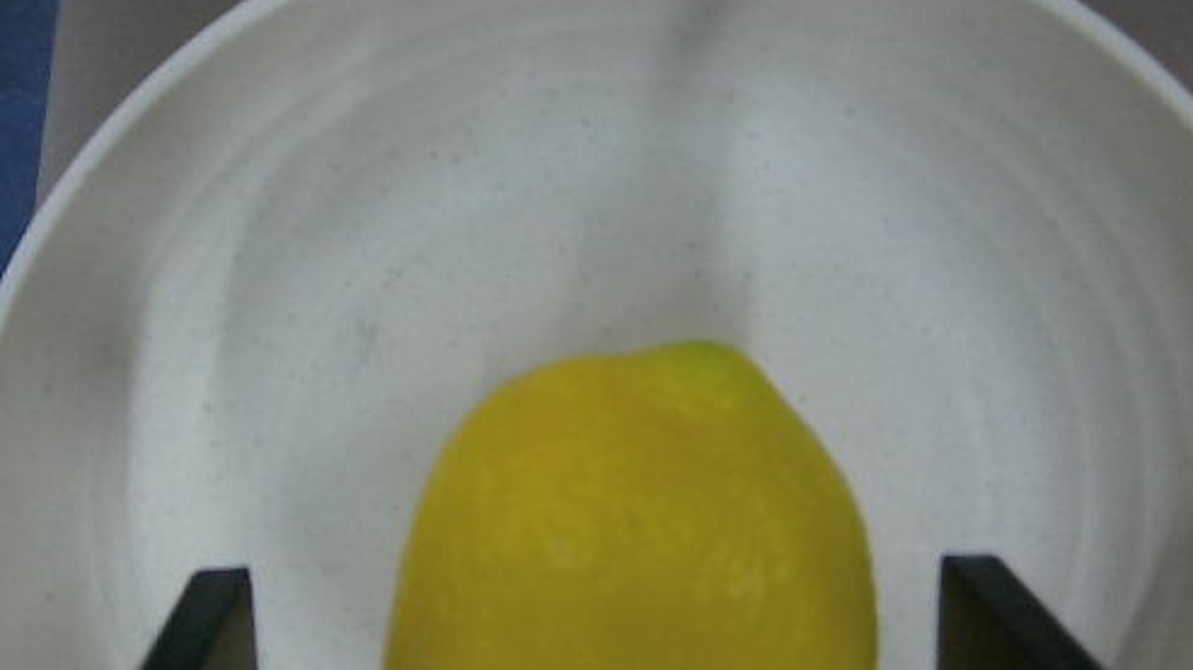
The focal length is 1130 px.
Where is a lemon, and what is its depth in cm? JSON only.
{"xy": [637, 569], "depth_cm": 12.8}
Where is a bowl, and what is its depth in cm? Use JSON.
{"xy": [601, 114], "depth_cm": 16.8}
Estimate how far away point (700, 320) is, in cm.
17.5
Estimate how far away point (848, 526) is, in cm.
15.3
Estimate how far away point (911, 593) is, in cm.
18.2
